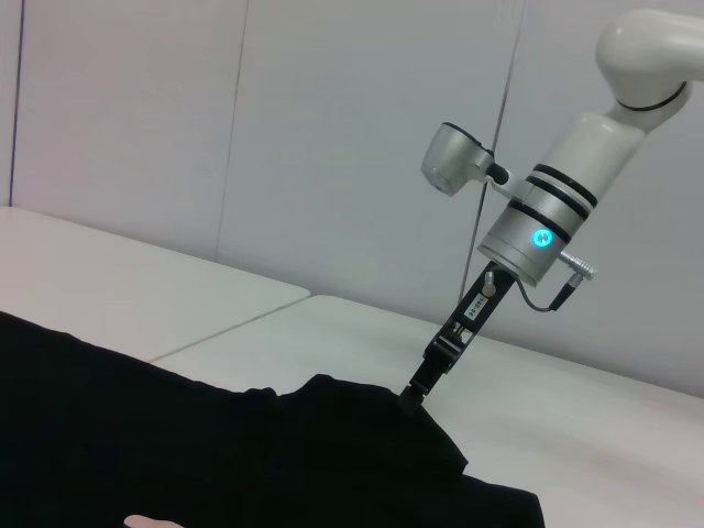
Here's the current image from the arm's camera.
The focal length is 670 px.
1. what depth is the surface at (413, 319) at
Approximately 86.3 cm.
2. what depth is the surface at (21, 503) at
Approximately 37.9 cm.
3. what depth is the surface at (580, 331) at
Approximately 80.7 cm.
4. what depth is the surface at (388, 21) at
Approximately 83.8 cm.
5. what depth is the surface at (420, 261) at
Approximately 87.1 cm.
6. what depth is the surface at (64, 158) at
Approximately 103.1 cm.
